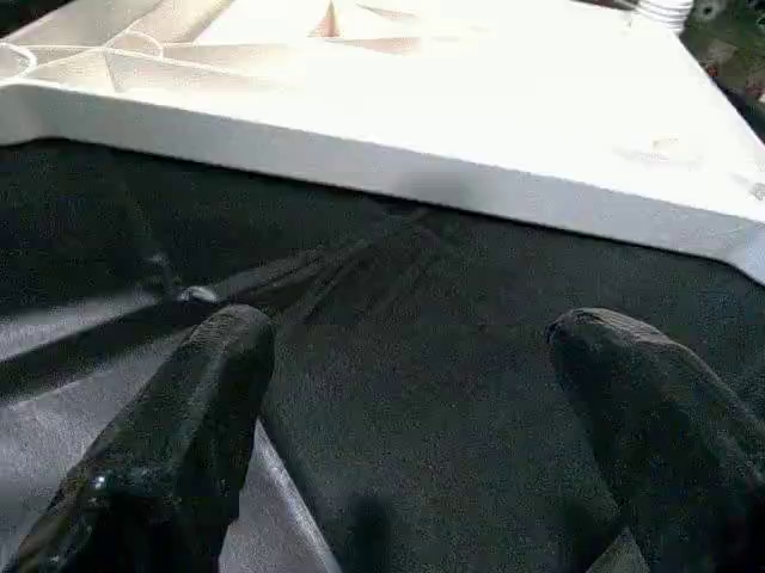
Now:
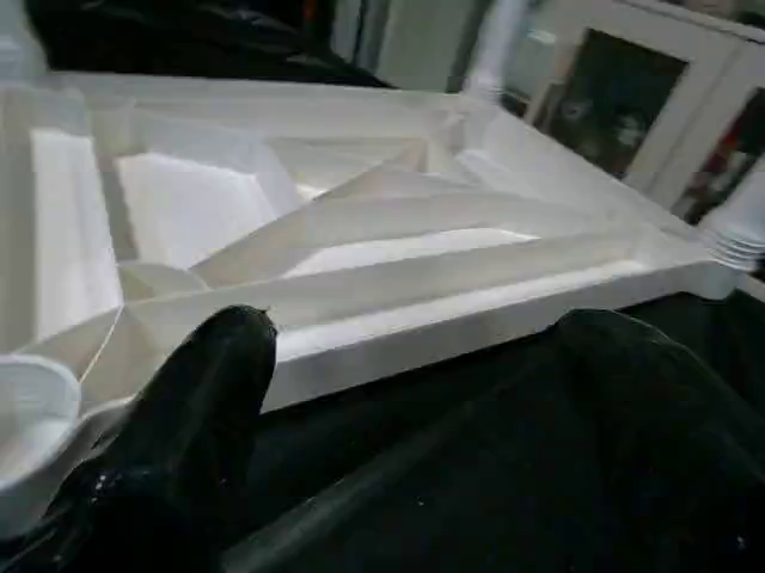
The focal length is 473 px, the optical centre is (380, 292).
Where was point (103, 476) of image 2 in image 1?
on the gripper
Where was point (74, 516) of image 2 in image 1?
on the gripper
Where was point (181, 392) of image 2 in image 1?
on the gripper
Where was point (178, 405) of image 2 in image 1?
on the gripper
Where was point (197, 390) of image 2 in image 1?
on the gripper
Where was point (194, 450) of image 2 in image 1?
on the gripper
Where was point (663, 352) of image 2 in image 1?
on the gripper
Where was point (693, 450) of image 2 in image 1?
on the gripper
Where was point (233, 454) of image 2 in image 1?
on the gripper
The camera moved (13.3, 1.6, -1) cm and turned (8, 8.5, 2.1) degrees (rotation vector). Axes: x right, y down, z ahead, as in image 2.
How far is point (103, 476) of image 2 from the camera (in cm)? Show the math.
Same point in image 1: it moves with the camera, so can't triangulate
Depth by eye ≈ 5.7 cm
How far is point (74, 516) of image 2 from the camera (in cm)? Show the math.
Same point in image 1: it moves with the camera, so can't triangulate
Depth by eye ≈ 5.4 cm
